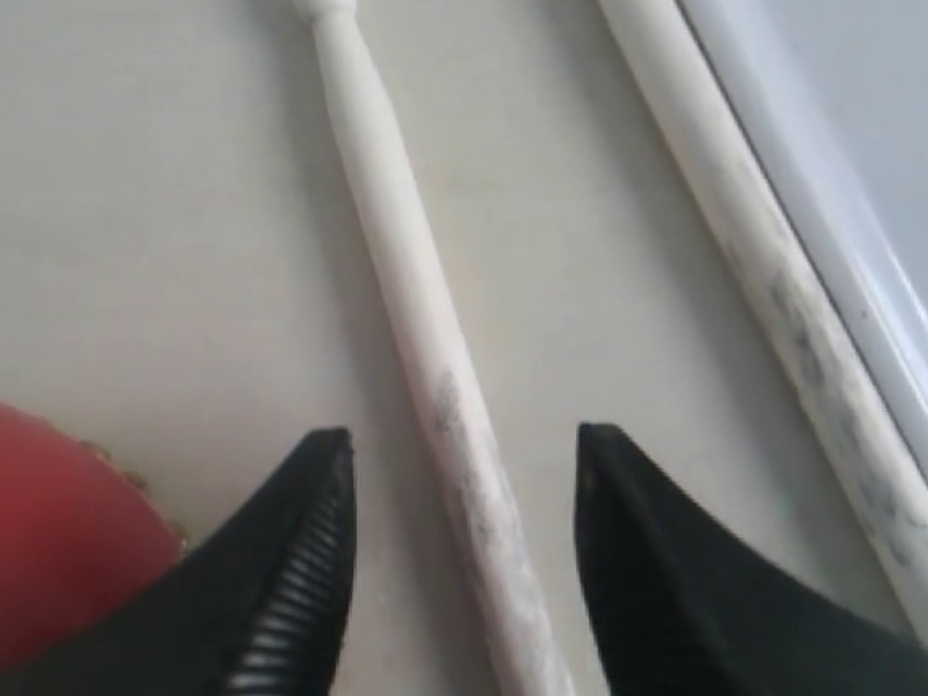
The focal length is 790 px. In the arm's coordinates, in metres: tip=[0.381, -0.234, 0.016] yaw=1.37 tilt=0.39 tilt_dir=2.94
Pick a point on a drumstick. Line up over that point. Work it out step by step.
Drumstick: at (438, 365)
Where the gripper would land: (463, 439)
Error right in the picture ≈ -0.005 m
Error up in the picture ≈ 0.014 m
Picture right, in the arm's axes = (cos(yaw), sin(yaw)) = (cos(1.37), sin(1.37)) = (0.199, 0.980)
Picture up, in the arm's axes = (-sin(yaw), cos(yaw)) = (-0.980, 0.199)
Move = error right * picture right + error up * picture up = -0.005 * (0.199, 0.980) + 0.014 * (-0.980, 0.199) = (-0.015, -0.002) m
Goal = tip + move = (0.381, -0.234) + (-0.015, -0.002) = (0.366, -0.236) m
Length of the move = sqrt((-0.015)^2 + (-0.002)^2) = 0.015 m
Lined up to begin with (within 0.02 m)? 0.015 < 0.02, so yes
